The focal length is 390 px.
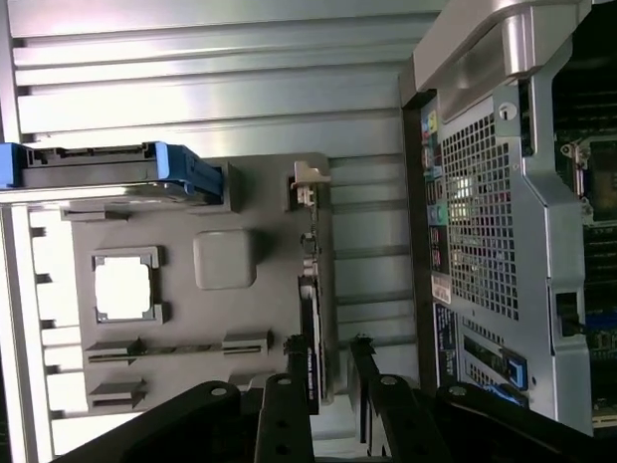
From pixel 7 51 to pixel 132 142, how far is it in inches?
5.18

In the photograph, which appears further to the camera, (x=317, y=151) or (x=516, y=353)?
(x=317, y=151)

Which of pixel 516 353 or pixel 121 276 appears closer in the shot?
pixel 516 353

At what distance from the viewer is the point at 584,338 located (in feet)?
0.576

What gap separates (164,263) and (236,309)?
71mm

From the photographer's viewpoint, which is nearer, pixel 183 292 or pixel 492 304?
pixel 492 304

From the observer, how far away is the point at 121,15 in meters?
0.332

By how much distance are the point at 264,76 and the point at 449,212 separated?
191 millimetres

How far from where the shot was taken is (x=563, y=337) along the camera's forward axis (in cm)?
17.5

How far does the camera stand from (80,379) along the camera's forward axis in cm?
33.6

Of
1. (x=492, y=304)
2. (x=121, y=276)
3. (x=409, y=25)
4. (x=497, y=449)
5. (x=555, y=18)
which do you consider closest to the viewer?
(x=497, y=449)

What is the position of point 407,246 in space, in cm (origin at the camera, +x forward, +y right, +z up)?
(33.8, 8.5, -1.3)

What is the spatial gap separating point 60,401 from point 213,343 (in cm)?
14.8

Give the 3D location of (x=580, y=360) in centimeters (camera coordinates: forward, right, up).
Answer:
(17.5, 12.3, -5.8)

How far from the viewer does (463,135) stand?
0.251 metres

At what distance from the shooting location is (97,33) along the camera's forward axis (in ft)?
1.093

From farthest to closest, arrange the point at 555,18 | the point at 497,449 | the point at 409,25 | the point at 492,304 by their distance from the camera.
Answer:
1. the point at 409,25
2. the point at 492,304
3. the point at 555,18
4. the point at 497,449

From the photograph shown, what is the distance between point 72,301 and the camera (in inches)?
13.16

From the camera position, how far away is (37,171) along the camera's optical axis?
0.581 feet

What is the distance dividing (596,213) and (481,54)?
20.3 centimetres

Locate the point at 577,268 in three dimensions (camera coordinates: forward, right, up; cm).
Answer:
(17.4, 12.1, -1.6)

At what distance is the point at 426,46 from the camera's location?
260 mm

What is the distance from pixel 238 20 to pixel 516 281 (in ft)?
0.973
